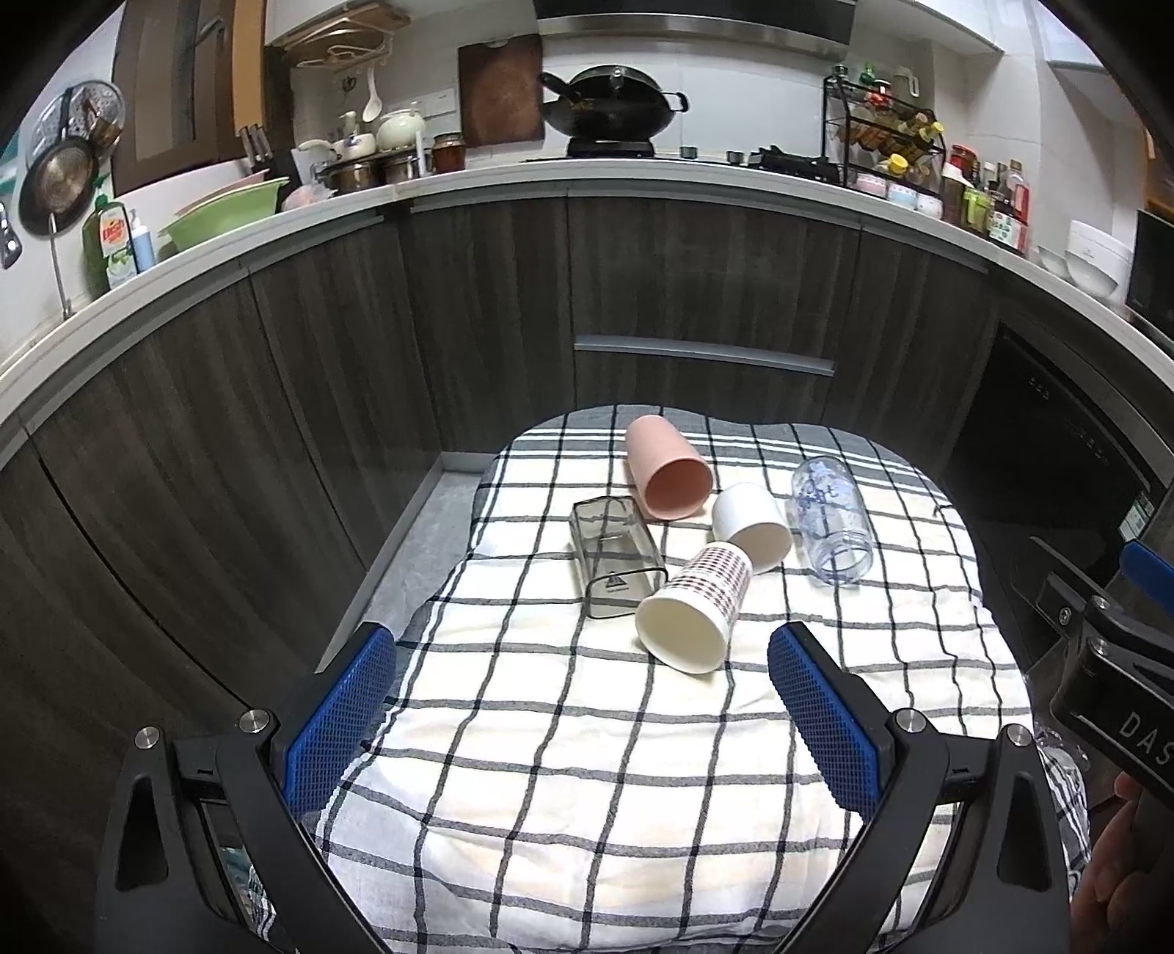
The smoky square tumbler near (617,555) and the dotted paper cup near (694,610) are 4.5 in apart.
The range from the camera to the dotted paper cup near (694,610) is 11.3 in.
The depth at the smoky square tumbler is 15.4 in.
The real width of the smoky square tumbler is roughly 2.8 in.
Of the white cup near (753,525) and the checked cloth, the camera is farther from the white cup.
